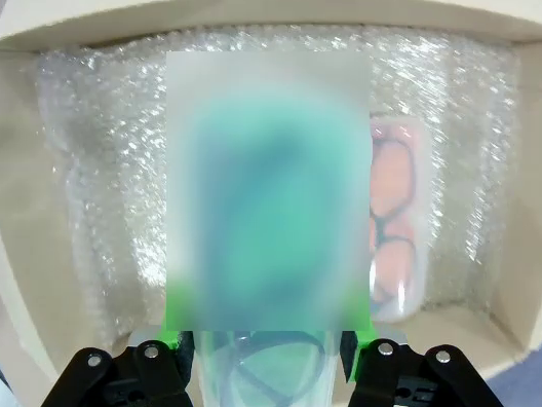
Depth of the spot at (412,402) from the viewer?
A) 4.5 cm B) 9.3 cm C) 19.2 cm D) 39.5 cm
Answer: B
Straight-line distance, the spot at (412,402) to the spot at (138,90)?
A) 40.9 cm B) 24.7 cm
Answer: B
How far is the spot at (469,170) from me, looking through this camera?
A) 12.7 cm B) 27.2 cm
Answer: B
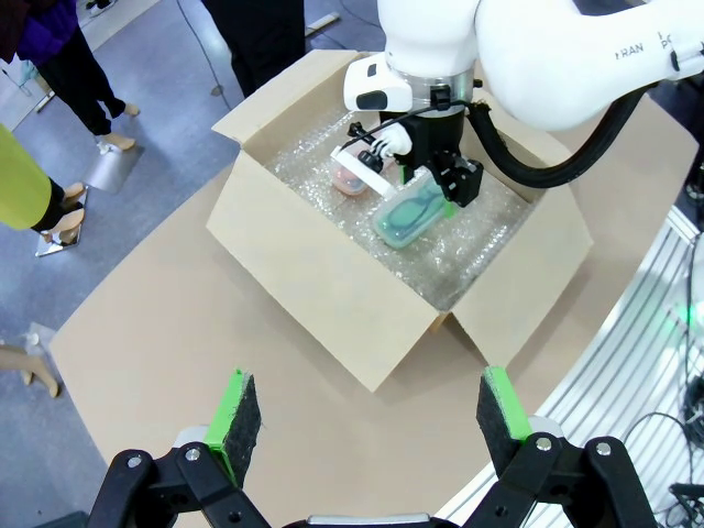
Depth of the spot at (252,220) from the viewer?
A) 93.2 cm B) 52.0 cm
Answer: B
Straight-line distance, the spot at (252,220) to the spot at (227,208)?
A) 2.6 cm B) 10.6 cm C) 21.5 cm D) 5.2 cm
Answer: D
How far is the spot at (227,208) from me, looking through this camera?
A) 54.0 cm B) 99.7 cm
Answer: A
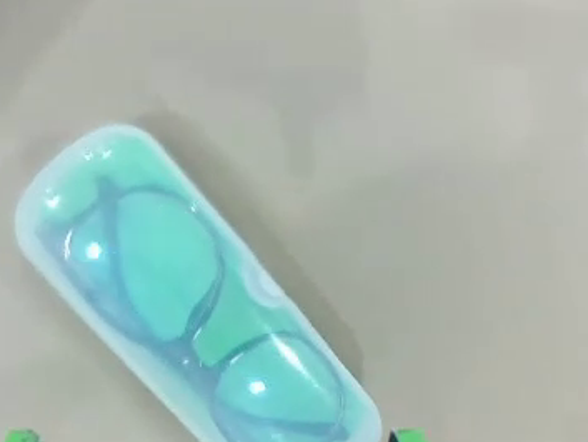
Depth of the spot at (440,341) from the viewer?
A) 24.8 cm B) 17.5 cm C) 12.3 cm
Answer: A
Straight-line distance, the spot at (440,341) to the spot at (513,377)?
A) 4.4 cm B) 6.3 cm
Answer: A
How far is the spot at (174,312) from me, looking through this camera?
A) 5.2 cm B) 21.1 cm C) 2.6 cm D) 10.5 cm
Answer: B
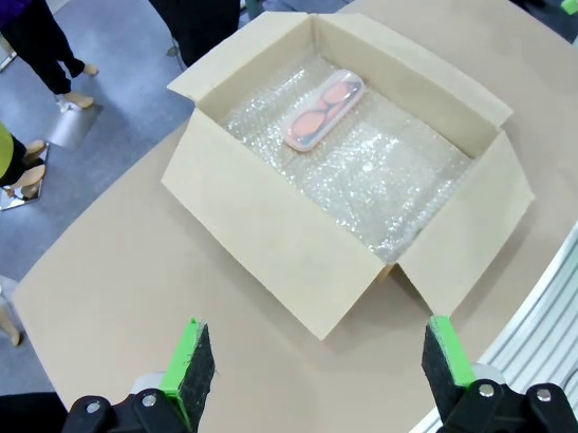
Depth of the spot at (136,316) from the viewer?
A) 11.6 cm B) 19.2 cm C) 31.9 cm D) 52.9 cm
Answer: D
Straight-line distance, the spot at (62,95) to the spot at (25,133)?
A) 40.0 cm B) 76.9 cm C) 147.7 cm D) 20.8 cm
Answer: A
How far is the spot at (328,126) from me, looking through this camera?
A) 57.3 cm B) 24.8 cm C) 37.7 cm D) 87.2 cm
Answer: A
